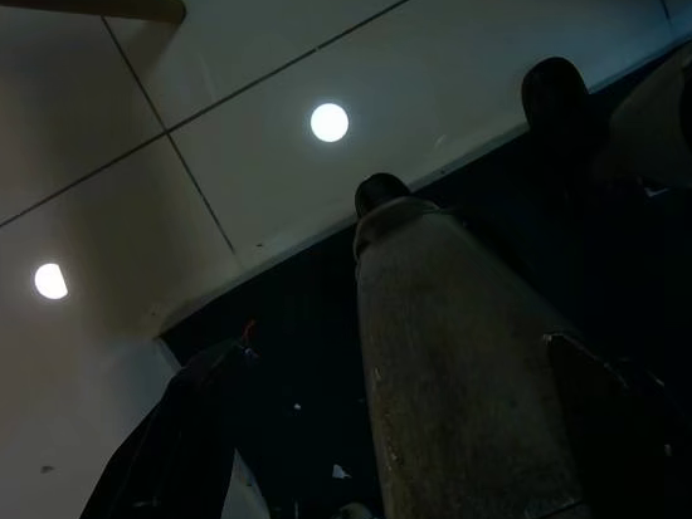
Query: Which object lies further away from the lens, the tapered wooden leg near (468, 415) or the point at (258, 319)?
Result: point at (258, 319)
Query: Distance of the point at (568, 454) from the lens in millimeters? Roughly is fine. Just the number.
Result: 101
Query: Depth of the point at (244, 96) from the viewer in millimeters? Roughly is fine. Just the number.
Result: 589
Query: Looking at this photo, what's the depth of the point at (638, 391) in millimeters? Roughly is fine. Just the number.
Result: 84
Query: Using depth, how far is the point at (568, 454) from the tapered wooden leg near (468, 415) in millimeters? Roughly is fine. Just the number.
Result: 23
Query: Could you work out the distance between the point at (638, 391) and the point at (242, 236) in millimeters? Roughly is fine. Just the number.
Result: 549
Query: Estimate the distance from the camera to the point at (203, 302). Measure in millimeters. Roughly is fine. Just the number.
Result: 606
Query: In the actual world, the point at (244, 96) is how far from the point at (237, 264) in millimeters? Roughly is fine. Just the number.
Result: 193
